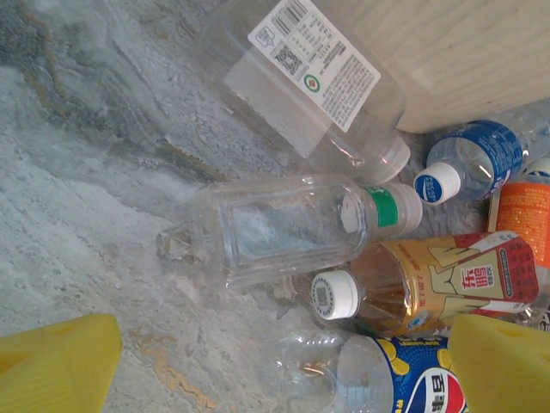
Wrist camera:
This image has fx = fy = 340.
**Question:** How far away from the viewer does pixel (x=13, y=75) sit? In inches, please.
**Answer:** 7 in

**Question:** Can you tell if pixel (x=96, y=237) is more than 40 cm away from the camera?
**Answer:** no

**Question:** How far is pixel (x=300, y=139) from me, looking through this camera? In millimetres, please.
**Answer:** 241 mm

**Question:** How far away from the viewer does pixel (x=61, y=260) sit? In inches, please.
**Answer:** 7 in

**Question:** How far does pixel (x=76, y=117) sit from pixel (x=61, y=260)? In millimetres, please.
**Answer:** 84 mm

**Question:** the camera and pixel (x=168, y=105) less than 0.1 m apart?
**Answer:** no

